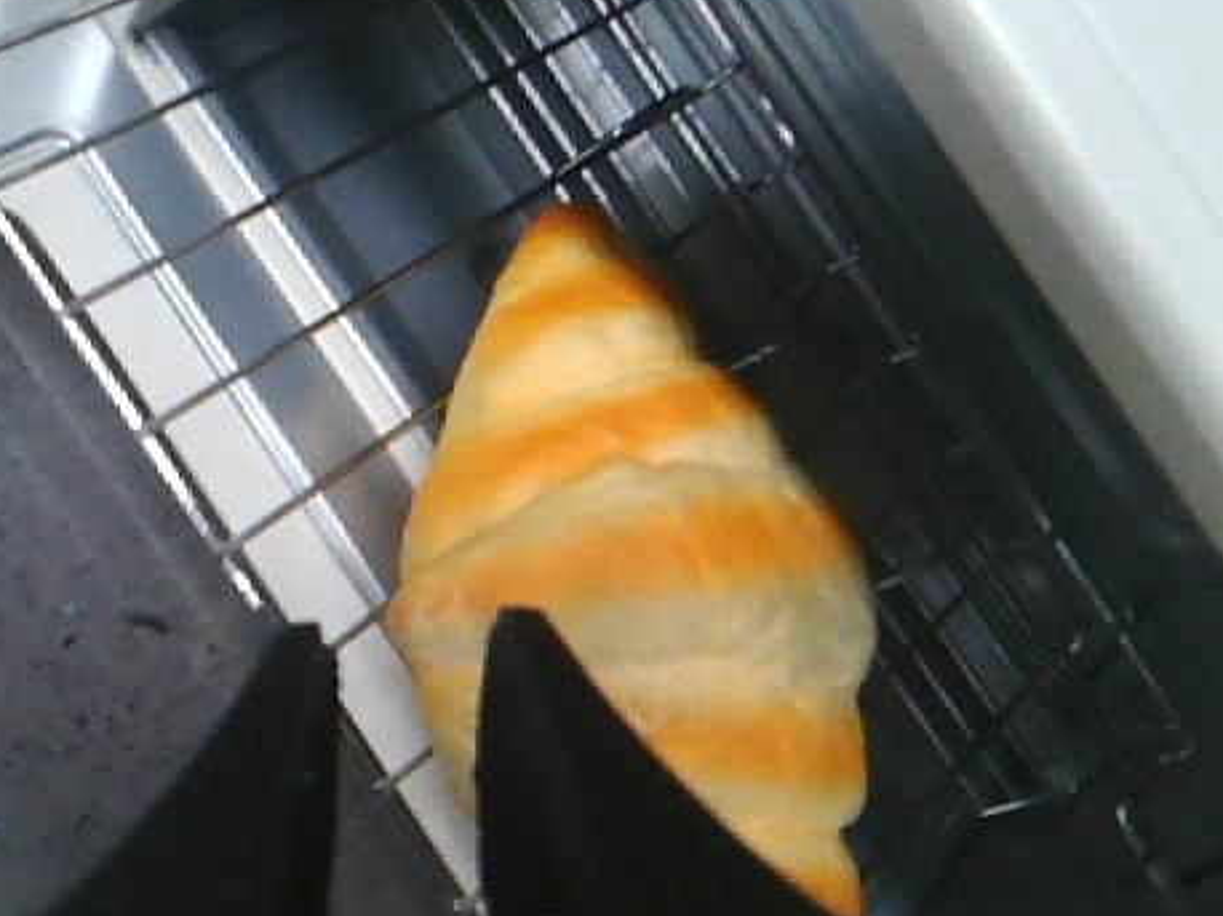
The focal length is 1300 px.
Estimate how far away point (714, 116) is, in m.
0.320
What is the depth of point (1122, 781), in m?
0.282
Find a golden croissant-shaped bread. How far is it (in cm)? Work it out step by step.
Position in the image: (610, 492)
Edge pixels: (430, 476), (871, 613)
Apparent size = √((871 - 430)² + (613 - 476)²) = 462 px
Real size ≈ 7.4 cm
Depth = focal length × real size / apparent size = 1300 × 7.4 / 462 = 20.8 cm
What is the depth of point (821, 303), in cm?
32.0
